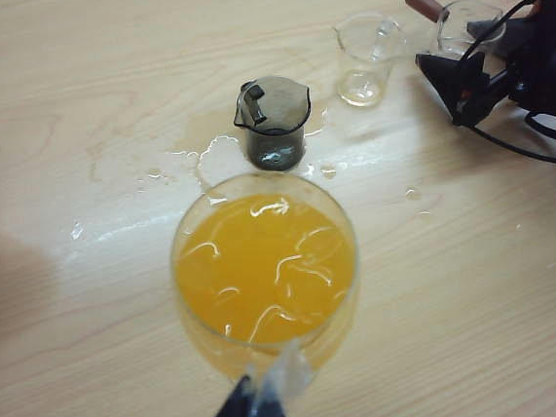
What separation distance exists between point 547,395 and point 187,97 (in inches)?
15.47

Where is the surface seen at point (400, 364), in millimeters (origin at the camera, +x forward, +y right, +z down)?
(322, 91, 116)

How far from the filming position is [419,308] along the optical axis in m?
0.34

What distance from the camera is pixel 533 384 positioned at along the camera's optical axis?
1.034 ft

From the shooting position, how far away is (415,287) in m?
0.35

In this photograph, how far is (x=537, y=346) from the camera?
32.8 centimetres

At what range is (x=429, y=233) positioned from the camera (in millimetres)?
370

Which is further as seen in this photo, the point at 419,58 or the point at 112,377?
the point at 419,58

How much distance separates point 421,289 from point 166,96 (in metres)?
0.29

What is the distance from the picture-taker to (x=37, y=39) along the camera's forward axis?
18.47 inches

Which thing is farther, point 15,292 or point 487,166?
point 487,166

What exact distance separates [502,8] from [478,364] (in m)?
0.40

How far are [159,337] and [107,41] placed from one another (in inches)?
12.28

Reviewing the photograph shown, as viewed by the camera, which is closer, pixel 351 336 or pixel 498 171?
pixel 351 336

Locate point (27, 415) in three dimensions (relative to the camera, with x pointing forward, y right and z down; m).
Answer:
(0.310, -0.172, 0.143)

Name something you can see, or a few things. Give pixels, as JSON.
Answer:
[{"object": "goblet", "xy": [264, 275]}, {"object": "cup", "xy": [468, 22]}]

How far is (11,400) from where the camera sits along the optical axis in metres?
0.32

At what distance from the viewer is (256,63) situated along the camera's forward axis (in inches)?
17.94
